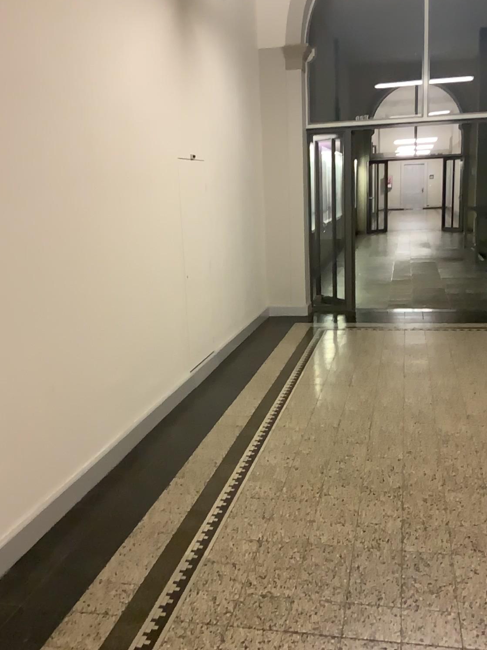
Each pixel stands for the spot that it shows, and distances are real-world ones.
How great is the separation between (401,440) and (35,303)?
2235 millimetres

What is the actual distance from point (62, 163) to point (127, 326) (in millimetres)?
1169

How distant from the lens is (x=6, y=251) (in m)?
2.90

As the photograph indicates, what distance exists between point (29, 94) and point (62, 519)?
1.94 metres

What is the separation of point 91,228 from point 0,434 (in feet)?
4.17

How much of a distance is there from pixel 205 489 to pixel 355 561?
38.9 inches

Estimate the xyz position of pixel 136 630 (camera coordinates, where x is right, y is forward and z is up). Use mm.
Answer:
(-372, 2449, -1067)

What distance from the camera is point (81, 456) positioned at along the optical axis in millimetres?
3619

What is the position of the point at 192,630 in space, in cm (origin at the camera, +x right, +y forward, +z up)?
(-18, 243, -106)

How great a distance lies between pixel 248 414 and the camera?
4.65m

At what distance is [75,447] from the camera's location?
3.54 m

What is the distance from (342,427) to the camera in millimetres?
4341

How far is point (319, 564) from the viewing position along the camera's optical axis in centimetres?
281

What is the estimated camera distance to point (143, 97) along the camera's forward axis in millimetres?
4499

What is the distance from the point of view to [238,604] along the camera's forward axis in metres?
2.57

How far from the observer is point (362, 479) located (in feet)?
11.8

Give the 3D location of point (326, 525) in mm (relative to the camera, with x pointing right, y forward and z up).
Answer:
(373, 3125, -901)

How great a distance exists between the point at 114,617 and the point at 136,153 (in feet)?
9.23
